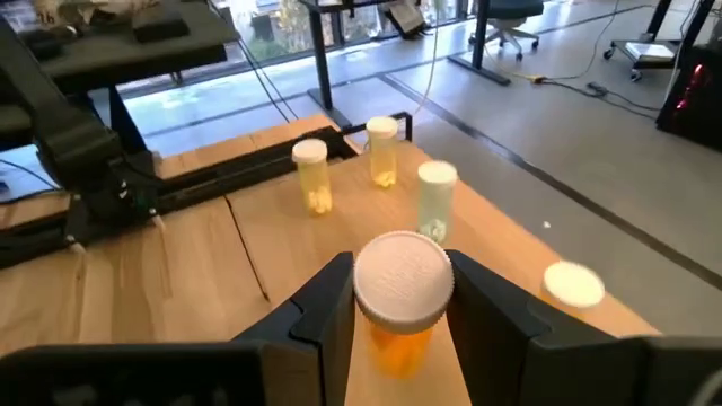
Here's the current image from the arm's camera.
1. The white cap near (402, 266) is the goal; which way does the yellow bottle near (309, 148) move relative to the camera: farther or closer?
closer
2. can you tell me if the yellow bottle is down or up from the white cap near (402, 266) in the picture?
up
3. Does the yellow bottle span more than 0.97 centimetres in width?
yes
